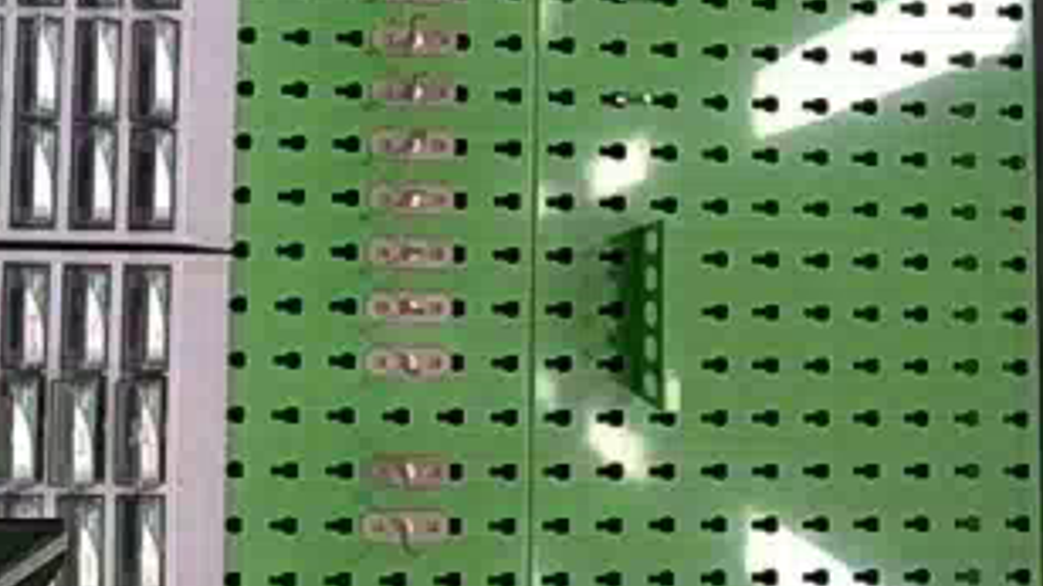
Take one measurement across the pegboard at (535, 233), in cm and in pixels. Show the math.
Actual size: about 75.8 cm
Edges: (238, 233), (1034, 233)
Size in the image = 1034 - 238 = 796 px
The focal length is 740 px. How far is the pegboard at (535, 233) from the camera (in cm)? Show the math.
Distance = focal length * actual size / size in the image = 740 * 75.8 / 796 = 70.5 cm
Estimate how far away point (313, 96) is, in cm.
67.5
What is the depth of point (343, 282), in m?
0.67
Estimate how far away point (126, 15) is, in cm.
52.2
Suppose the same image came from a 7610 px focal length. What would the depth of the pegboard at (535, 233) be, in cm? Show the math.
Distance = focal length * actual size / size in the image = 7610 * 75.8 / 796 = 724.7 cm
